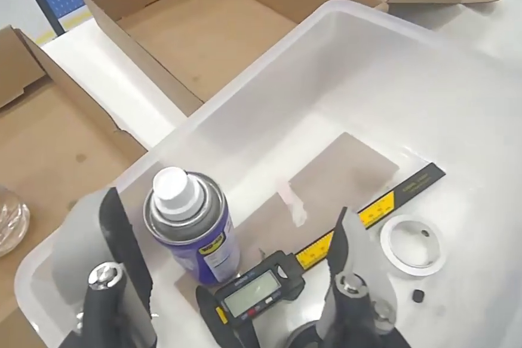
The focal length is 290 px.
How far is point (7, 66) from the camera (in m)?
0.33
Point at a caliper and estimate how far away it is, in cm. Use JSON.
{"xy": [296, 260], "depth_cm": 20.0}
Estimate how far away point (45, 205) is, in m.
0.27
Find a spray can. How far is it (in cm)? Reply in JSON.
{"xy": [195, 230], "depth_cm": 14.6}
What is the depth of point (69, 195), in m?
0.28
